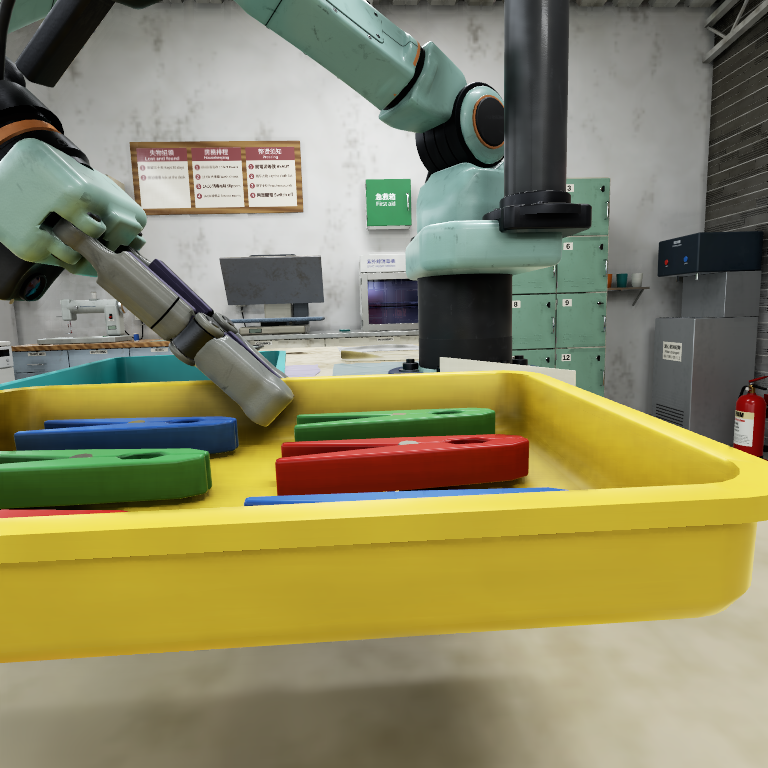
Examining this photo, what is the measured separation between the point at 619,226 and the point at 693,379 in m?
1.19

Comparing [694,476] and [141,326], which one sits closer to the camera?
[694,476]

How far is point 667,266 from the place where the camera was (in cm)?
346.3

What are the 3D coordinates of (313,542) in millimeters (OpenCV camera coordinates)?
(-10, 22, 73)

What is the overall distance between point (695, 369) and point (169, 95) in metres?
3.80

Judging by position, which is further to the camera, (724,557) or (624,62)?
(624,62)

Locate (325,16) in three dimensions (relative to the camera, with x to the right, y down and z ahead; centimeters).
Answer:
(-4.6, -28.7, 40.3)

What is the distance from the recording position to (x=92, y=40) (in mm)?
3277

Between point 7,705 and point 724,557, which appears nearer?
point 724,557

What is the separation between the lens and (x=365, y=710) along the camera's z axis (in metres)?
0.14

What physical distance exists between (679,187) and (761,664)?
14.043 feet

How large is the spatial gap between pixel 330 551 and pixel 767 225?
3994 millimetres

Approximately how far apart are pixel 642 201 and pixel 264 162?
263.5 cm

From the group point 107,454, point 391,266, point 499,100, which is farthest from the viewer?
point 391,266

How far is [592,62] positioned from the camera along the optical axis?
350.3 centimetres

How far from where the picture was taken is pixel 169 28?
3298mm

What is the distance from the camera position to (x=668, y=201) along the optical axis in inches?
144.26

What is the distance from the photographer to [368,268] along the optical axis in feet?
10.48

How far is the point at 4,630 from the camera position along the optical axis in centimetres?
7.7

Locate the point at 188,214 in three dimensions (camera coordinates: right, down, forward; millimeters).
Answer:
(-1305, -1132, 3451)

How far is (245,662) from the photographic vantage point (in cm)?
16.5

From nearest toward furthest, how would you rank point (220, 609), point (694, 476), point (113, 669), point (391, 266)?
1. point (220, 609)
2. point (694, 476)
3. point (113, 669)
4. point (391, 266)

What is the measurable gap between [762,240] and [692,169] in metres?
0.80
